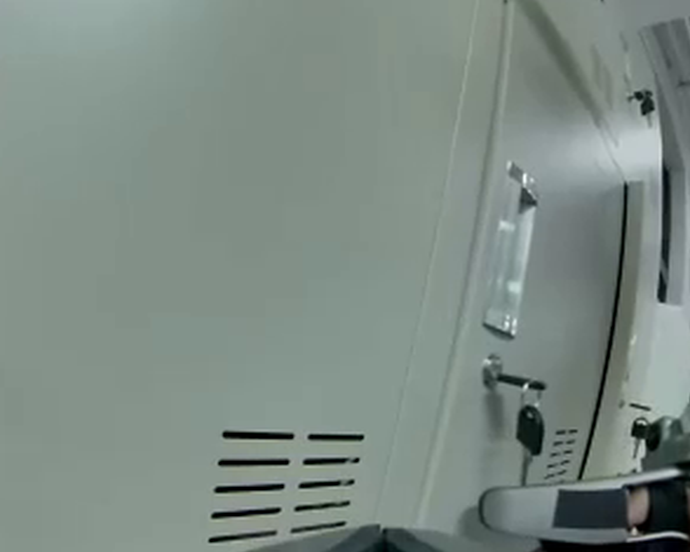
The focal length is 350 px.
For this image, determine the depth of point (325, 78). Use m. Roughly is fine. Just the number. 0.15
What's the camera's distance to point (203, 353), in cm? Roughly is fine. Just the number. 12
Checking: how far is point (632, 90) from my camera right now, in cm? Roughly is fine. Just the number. 46
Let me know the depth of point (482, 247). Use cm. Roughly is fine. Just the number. 20
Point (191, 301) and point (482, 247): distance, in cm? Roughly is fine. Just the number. 16
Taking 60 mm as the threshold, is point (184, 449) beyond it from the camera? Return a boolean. True
